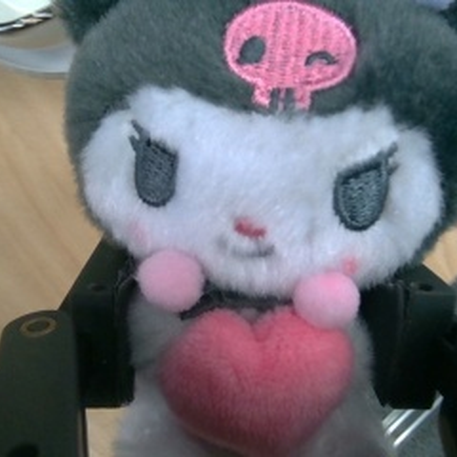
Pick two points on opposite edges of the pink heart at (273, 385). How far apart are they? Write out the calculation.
Physical span ~ 2.8 cm
Edges: (177, 341), (327, 410)
Span in pixels = sqrt((327 - 177)**2 + (410 - 341)**2) = 165 px
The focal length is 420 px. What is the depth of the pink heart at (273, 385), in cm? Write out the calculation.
Depth = focal length * physical span / span in pixels = 420 * 2.8 / 165 = 7.1 cm
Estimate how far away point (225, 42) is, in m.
0.061
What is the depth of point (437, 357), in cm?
7.5
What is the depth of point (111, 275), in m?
0.079
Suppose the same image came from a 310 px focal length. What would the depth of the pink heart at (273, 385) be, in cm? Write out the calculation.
Depth = focal length * physical span / span in pixels = 310 * 2.8 / 165 = 5.3 cm
